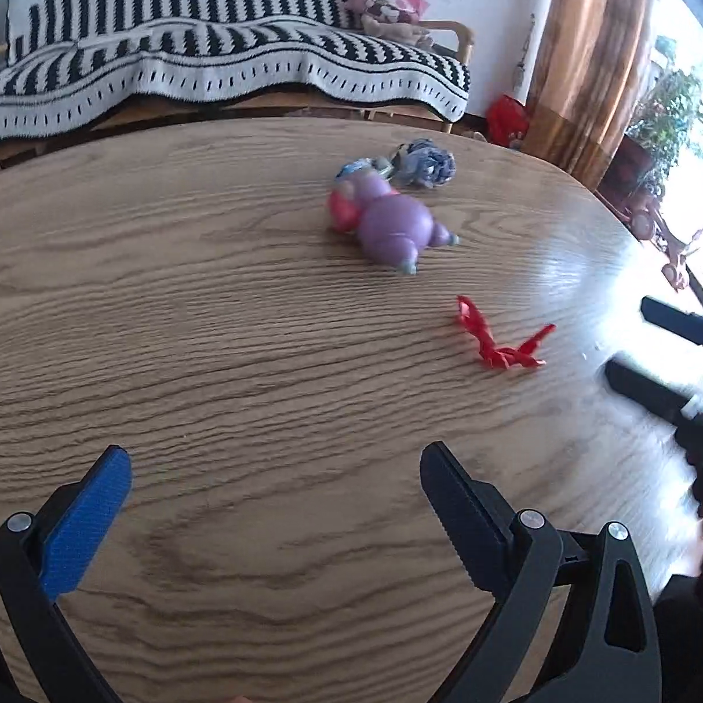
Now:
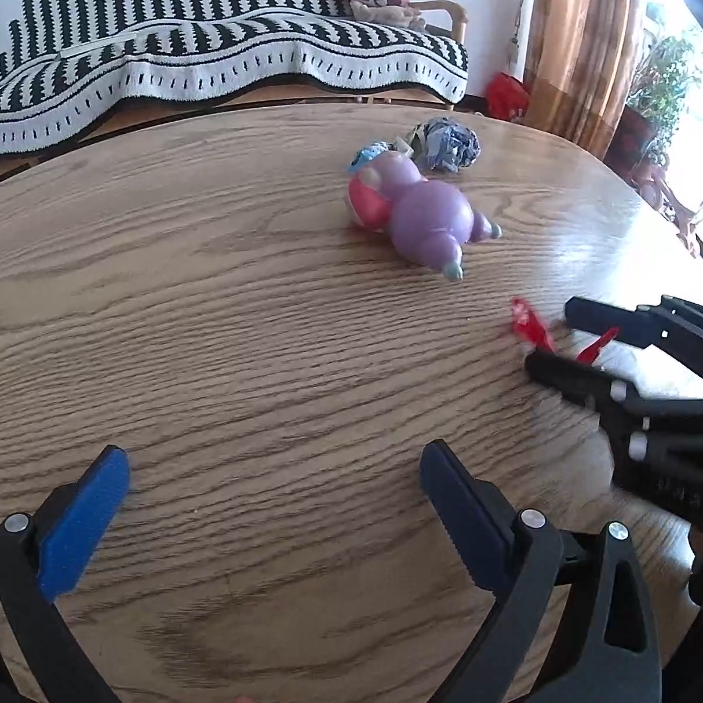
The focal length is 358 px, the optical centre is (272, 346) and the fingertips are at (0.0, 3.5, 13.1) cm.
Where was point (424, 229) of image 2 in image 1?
[385, 233]
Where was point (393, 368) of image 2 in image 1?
[350, 341]
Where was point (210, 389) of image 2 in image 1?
[202, 345]
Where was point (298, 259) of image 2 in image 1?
[282, 252]
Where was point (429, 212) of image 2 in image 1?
[391, 220]
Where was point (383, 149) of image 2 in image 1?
[365, 164]
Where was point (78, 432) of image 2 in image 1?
[92, 373]
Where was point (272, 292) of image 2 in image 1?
[258, 276]
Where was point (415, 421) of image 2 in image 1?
[366, 382]
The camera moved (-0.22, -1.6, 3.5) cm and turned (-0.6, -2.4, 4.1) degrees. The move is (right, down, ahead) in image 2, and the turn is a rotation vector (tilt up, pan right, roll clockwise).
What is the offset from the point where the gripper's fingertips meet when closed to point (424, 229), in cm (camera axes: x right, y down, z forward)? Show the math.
Match in image 1: (385, 233)
Lens distortion: too large to triangulate
Estimated depth ≈ 13.9 cm
Right of the camera ≈ 6.6 cm
Down from the camera ≈ -5.1 cm
From the fingertips = (right, down, depth) − fingertips = (6.6, -5.1, 13.9) − (0.0, 3.5, 13.1) = (6.6, -8.6, 0.8) cm
Would the fingertips close on that exact spot? no
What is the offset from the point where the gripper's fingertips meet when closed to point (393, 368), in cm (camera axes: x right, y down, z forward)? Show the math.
Match in image 1: (350, 341)
Lens distortion: small
Corrected for the turn = (350, 341) rotated by (0.6, 2.4, -4.1) degrees = (365, 331)
Parallax in y = 331 − 368 = -37 px
Pixels from centre = 331 − 346 = -15 px
Depth = (focal length × move down − pixels from centre × move ahead) ÷ parallax = (358 × (-1.6) − (-15) × 3.5) ÷ (-37) = (-572.8 − (-52.5)) ÷ (-37) = -520.3 ÷ (-37) = 14.1 cm
Right of the camera ≈ 5.0 cm
Down from the camera ≈ 0.9 cm
From the fingertips = (right, down, depth) − fingertips = (5.0, 0.9, 14.1) − (0.0, 3.5, 13.1) = (5.0, -2.6, 1.0) cm
Would the fingertips close on that exact spot? no
